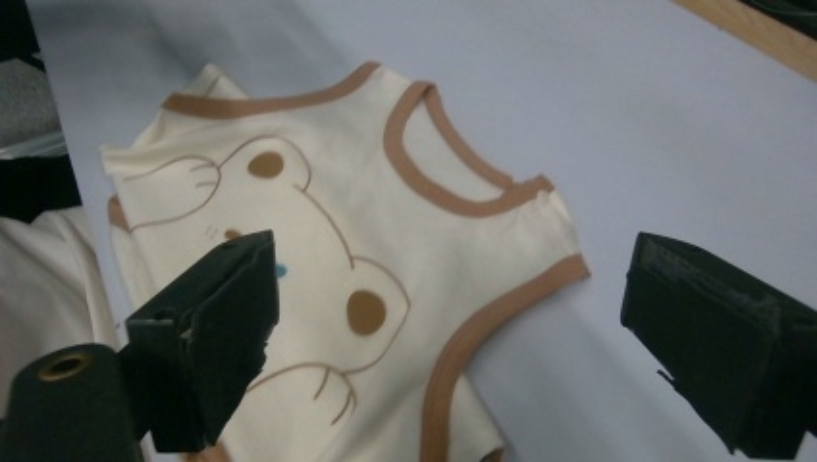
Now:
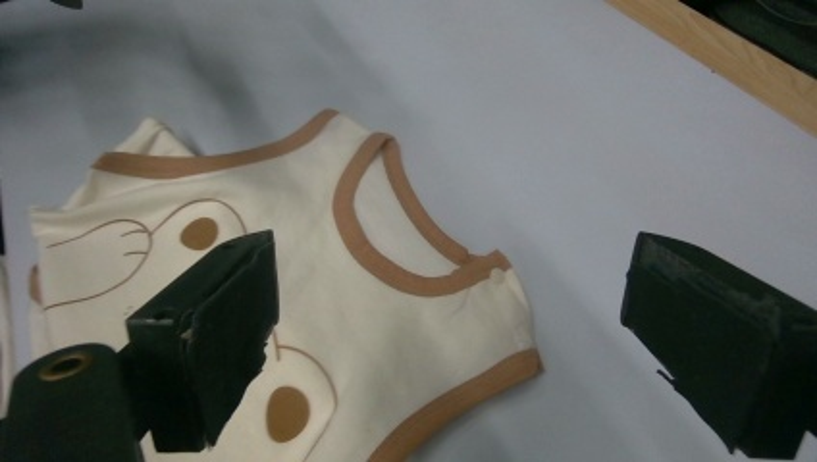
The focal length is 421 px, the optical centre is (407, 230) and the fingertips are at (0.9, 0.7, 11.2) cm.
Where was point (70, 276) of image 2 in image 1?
[149, 203]
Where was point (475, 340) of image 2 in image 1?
[528, 250]
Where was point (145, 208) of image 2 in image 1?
[211, 145]
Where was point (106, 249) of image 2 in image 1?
[179, 181]
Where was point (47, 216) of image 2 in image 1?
[119, 154]
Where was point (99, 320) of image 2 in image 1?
[183, 238]
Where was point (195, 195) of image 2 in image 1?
[257, 132]
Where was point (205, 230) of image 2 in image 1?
[271, 161]
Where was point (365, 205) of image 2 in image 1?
[413, 142]
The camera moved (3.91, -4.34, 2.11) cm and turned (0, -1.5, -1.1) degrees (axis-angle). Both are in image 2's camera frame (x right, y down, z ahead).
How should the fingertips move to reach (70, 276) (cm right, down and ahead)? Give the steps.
In image 1: (149, 203)
Lens distortion: small
With the camera's turn undone = (149, 203) rotated by (0, 1.5, 1.1) degrees = (164, 199)
Shift in x = 164 - 70 = 94 px
Pixels from centre = 164 - 407 = -243 px
Depth = (focal length * move right - pixels from centre * move ahead) / shift = (421 * 3.91 - (-243) * 2.11) / 94 = (1646.11 - (-512.73)) / 94 = 2158.84 / 94 = 23.0 cm
Right of the camera ≈ -18.7 cm
Down from the camera ≈ 2.5 cm
From the fingertips = (right, down, depth) - fingertips = (-18.7, 2.5, 23.0) - (0.9, 0.7, 11.2) = (-19.6, 1.8, 11.8) cm
Between the fingers? no
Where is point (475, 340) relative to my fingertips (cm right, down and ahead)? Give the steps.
In image 1: (528, 250)
Lens distortion: small
With the camera's turn undone = (528, 250) rotated by (0, 1.5, 1.1) degrees = (540, 253)
Shift in y = 253 - 340 = -87 px
Pixels from centre = 253 - 230 = 23 px
Depth = (focal length * move down - pixels from centre * move ahead) / shift = (421 * (-4.34) - 23 * 2.11) / (-87) = (-1827.14 - 48.53) / (-87) = -1875.67 / (-87) = 21.6 cm
Right of the camera = (x - centre x) * depth / focal length = (475 - 407) * 21.6 / 421 = 3.5 cm
Down from the camera = (y - centre y) * depth / focal length = (340 - 230) * 21.6 / 421 = 5.6 cm
From the fingertips = (right, down, depth) - fingertips = (3.5, 5.6, 21.6) - (0.9, 0.7, 11.2) = (2.6, 4.9, 10.4) cm
Between the fingers? no
